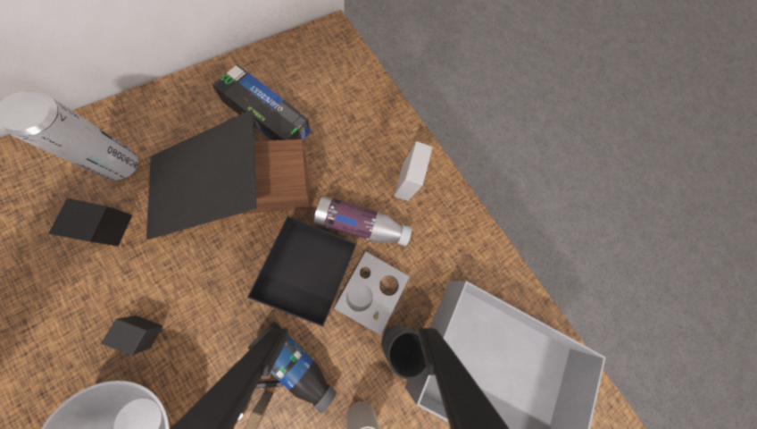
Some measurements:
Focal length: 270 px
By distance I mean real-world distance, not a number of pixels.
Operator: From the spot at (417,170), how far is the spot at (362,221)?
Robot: 10.8 cm.
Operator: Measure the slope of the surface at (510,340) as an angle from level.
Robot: 0 degrees.
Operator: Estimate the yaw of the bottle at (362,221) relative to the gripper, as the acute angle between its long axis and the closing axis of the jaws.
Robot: 16 degrees.
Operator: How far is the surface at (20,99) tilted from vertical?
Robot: 90 degrees.
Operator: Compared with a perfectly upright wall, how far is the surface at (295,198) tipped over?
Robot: 0 degrees.
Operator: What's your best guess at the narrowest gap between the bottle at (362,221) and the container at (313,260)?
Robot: 0.7 cm.
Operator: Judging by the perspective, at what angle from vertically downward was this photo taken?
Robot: 17 degrees.
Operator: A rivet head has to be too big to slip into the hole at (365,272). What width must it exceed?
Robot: 1.8 cm.
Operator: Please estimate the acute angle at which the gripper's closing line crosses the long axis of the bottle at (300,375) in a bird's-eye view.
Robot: 43 degrees.
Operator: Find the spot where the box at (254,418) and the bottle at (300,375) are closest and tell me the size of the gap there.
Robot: 2.3 cm.
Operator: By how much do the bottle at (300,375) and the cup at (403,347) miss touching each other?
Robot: 7.8 cm.
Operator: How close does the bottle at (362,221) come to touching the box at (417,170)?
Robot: 4.3 cm.
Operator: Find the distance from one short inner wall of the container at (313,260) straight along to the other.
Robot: 11.6 cm.
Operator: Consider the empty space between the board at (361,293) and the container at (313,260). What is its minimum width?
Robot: 0.4 cm.
